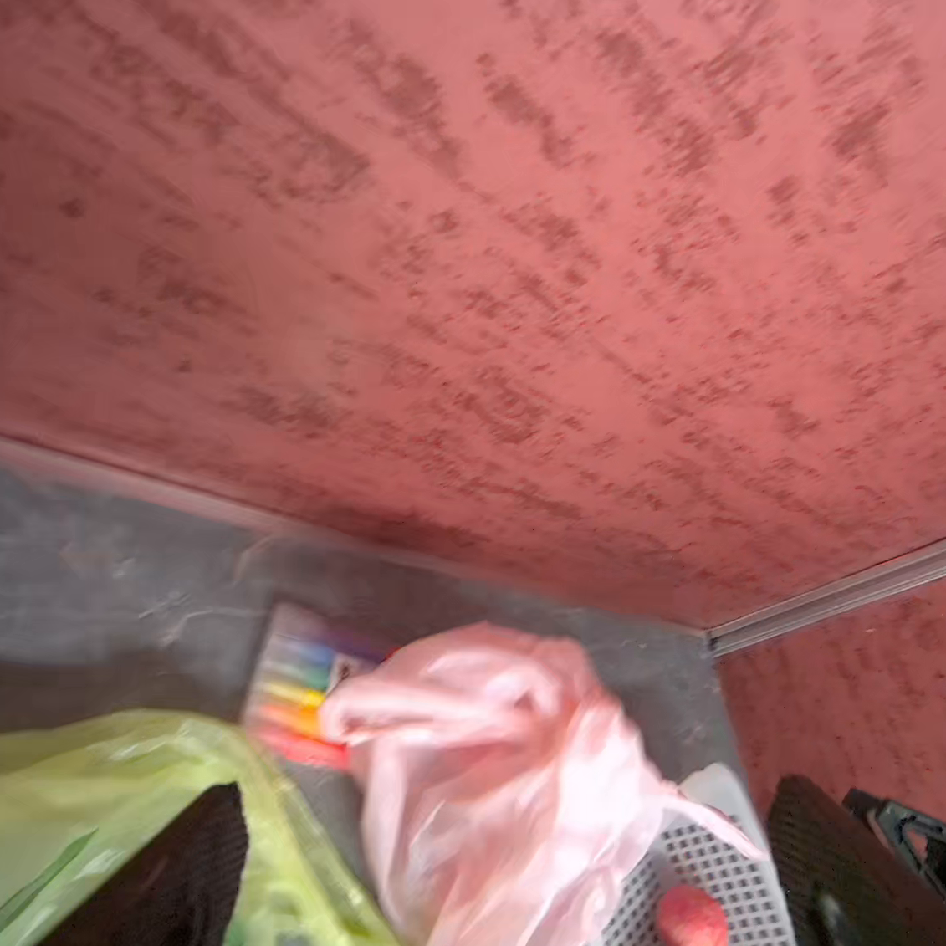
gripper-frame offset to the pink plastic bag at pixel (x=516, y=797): right 0.2 inches / down 9.1 inches / forward 6.7 inches
